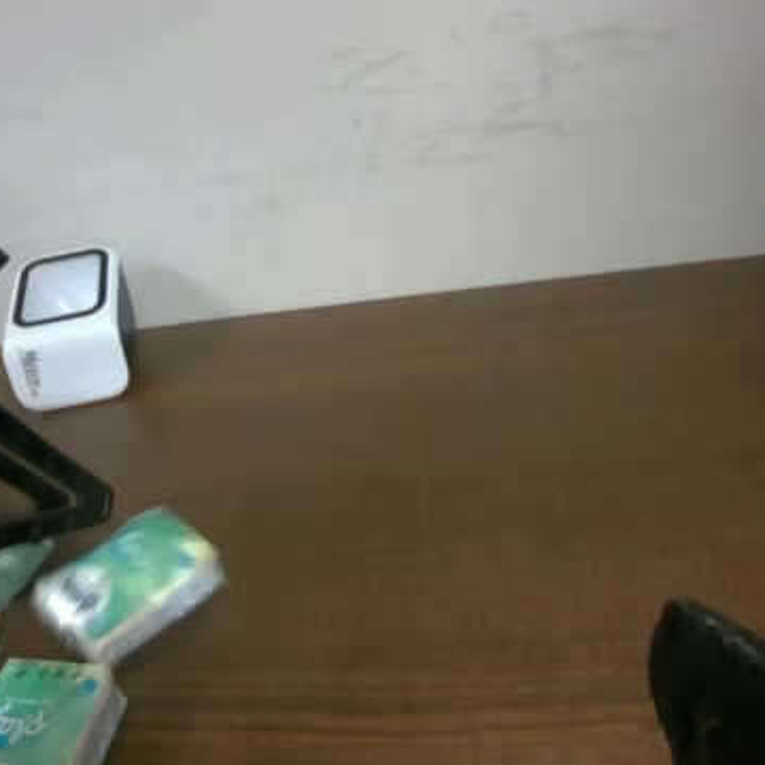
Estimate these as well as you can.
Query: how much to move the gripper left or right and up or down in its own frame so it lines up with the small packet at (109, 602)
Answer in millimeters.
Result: 90 left, 148 down
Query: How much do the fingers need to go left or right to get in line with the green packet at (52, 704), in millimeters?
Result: 100 left
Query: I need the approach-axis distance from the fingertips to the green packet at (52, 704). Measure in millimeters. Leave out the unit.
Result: 116
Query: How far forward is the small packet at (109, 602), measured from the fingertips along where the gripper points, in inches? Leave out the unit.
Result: 6.6
